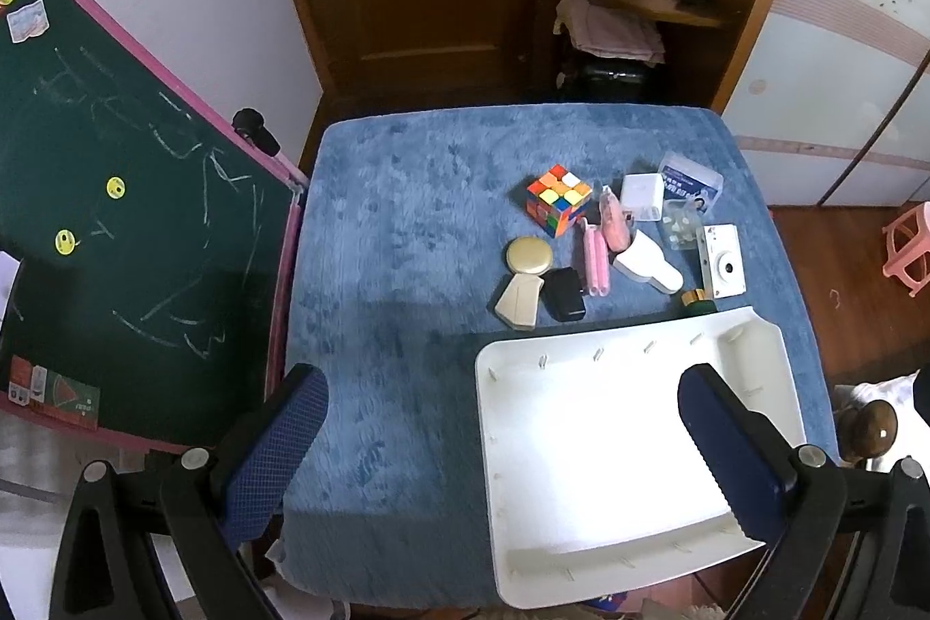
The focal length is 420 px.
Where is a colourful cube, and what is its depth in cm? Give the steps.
Position in the image: (559, 196)
Edges: (535, 220), (576, 177)
Span in pixels = sqrt((576 - 535)**2 + (220 - 177)**2) = 59 px
True span ~ 7.0 cm
Distance = focal length * true span / span in pixels = 420 * 7.0 / 59 = 49.8 cm
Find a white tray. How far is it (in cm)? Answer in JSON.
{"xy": [582, 519], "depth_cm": 34.2}
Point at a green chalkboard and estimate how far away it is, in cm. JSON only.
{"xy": [158, 310], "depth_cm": 38.6}
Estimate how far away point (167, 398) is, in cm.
36.6
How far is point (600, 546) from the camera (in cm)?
32.7
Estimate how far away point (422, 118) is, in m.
0.60
